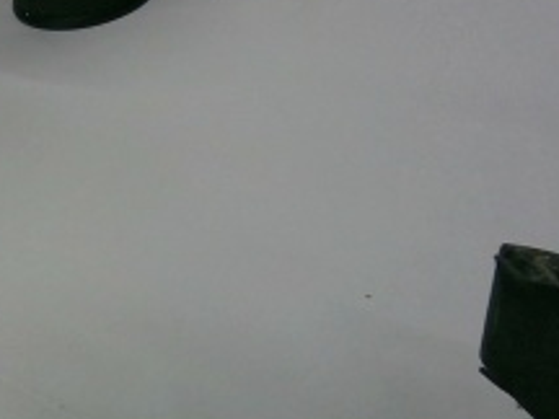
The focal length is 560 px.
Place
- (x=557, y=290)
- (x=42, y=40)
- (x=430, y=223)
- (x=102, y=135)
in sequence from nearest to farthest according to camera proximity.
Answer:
1. (x=557, y=290)
2. (x=430, y=223)
3. (x=102, y=135)
4. (x=42, y=40)

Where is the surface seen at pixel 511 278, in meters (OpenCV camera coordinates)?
(0.033, 0.010, 0.090)

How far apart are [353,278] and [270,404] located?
4.7cm

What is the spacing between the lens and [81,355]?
0.150 meters

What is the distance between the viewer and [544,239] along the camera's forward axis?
0.601ft

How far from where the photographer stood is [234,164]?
20.7 cm

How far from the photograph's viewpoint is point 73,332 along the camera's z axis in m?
0.155

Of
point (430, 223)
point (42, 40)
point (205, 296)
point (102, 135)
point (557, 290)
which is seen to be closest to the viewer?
point (557, 290)

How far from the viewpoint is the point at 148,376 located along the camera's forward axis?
147 mm

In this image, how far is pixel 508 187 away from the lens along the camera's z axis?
0.653 feet

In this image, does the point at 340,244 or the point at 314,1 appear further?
the point at 314,1

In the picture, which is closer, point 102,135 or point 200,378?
point 200,378

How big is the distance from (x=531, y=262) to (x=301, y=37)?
20.2cm

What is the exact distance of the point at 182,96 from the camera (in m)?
0.238

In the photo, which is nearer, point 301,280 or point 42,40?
point 301,280

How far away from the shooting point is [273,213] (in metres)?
0.190

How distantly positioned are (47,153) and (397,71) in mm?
148

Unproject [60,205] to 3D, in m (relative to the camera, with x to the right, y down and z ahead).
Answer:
(-0.078, -0.002, 0.192)

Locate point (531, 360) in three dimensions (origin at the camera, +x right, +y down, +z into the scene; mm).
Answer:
(36, 22, 88)

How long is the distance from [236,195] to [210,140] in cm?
3.2

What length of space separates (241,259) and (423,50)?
0.139m

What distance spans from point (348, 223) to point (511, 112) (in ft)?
0.278

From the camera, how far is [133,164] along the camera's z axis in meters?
0.207
